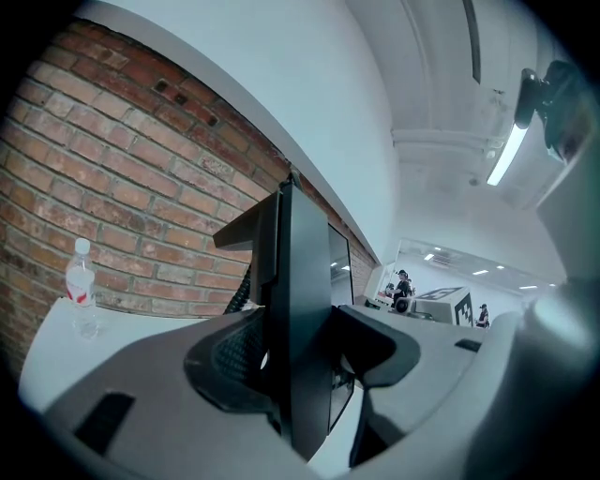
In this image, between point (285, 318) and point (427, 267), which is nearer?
point (285, 318)

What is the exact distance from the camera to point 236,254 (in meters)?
0.49

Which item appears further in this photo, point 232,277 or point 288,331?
point 232,277

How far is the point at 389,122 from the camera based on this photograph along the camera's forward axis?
1.23 metres

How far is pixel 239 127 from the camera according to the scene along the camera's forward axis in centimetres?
37.8

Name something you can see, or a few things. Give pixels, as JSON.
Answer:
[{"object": "phone", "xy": [302, 320]}]

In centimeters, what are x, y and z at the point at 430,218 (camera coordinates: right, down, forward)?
(260.6, -41.2, 225.8)

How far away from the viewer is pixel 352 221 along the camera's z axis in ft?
3.02

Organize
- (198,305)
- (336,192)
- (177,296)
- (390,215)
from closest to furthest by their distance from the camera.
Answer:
1. (177,296)
2. (198,305)
3. (336,192)
4. (390,215)

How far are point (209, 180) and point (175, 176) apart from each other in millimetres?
98

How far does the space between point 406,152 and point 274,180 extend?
2430 mm

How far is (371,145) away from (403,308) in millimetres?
1148

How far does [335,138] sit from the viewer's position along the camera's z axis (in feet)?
1.77

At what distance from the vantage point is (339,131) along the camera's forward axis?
0.55 meters

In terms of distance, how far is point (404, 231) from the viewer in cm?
250.2

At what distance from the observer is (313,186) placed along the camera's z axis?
717 millimetres

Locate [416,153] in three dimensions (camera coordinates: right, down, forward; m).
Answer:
(1.794, -1.340, 1.640)

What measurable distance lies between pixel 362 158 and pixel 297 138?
0.60 meters
